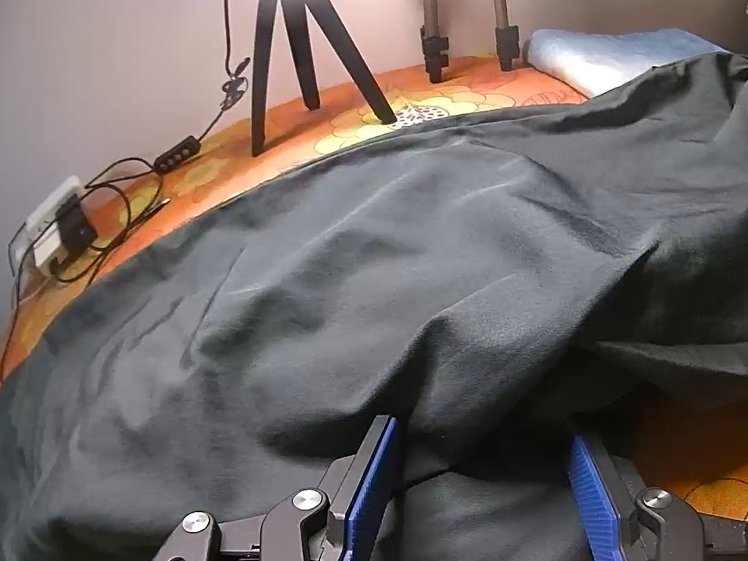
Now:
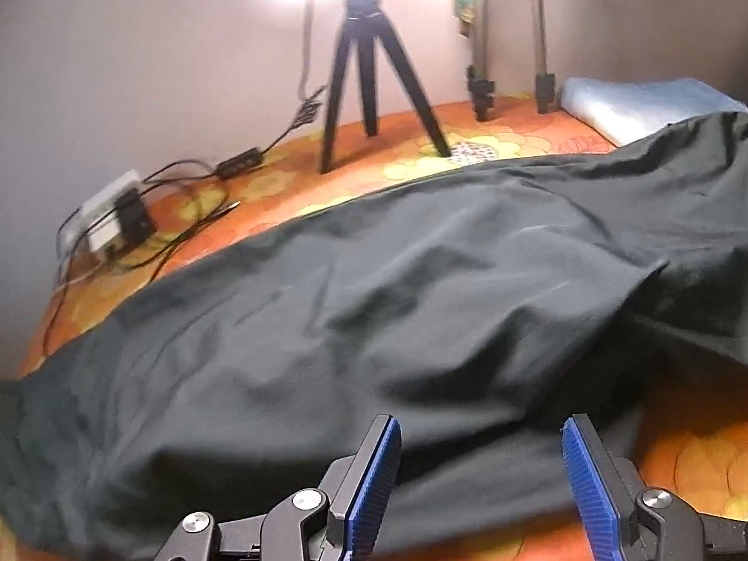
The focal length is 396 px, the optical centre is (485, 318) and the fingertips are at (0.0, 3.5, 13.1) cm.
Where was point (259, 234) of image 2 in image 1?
[173, 232]
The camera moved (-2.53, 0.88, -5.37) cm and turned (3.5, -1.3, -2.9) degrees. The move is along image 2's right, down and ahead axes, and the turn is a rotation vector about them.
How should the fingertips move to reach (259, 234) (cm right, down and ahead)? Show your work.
Match in image 1: (173, 232)
Lens distortion: too large to triangulate
Depth ≈ 25.1 cm
Right of the camera ≈ -16.5 cm
Down from the camera ≈ -6.2 cm
Offset = (right, down, depth) - fingertips = (-16.5, -6.2, 25.1) - (0.0, 3.5, 13.1) = (-16.5, -9.7, 12.0) cm
Would the fingertips close on that exact spot? no
